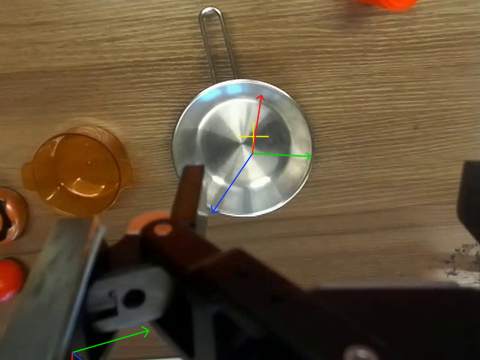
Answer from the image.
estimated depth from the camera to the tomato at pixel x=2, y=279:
18.8 in
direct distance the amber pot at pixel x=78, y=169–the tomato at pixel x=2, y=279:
5.5 in
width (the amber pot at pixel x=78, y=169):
3.5 in
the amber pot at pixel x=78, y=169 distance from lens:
18.6 in
